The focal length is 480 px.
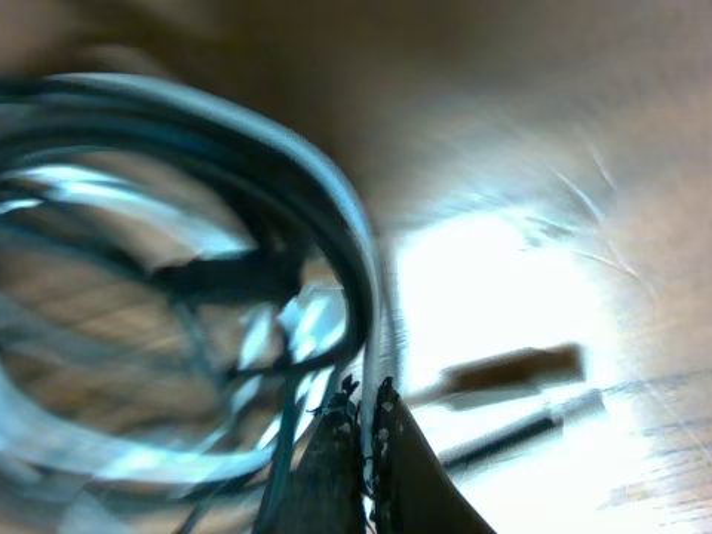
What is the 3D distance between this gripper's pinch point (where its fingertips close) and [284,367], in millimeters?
37

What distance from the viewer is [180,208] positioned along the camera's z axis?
0.106m

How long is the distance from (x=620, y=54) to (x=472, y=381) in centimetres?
8.2

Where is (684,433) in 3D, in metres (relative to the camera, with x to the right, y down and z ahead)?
(0.091, 0.046, 0.133)

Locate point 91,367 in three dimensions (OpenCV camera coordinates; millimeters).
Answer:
(-72, 27, 129)

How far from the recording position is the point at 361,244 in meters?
0.108

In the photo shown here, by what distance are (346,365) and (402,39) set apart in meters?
0.077

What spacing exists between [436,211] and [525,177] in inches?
0.76

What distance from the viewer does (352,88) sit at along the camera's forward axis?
93 millimetres

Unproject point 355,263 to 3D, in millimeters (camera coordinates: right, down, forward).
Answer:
(0, -1, 110)

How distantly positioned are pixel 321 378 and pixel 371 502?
0.066m

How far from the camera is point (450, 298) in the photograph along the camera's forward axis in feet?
0.377

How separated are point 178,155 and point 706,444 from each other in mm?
157

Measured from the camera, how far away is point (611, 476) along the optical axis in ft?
0.468

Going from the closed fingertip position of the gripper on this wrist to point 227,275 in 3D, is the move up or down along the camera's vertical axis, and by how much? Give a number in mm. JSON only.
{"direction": "up", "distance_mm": 33}

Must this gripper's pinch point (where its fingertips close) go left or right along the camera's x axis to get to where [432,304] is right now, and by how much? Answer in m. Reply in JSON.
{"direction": "right", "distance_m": 0.019}

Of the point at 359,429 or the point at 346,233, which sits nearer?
the point at 359,429

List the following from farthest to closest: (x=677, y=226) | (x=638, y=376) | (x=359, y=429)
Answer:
(x=638, y=376) > (x=677, y=226) > (x=359, y=429)

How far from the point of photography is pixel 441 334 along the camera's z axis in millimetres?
120

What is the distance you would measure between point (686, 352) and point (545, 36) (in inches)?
3.37

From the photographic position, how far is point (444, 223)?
10.5 centimetres

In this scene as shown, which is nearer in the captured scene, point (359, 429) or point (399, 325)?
point (359, 429)

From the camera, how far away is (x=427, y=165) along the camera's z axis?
9.9 cm

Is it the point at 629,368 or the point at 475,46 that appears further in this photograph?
the point at 629,368

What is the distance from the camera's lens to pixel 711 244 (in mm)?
105

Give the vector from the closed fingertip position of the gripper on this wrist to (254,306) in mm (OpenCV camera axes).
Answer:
(-24, -25, 22)

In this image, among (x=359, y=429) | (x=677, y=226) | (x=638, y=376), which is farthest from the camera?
(x=638, y=376)
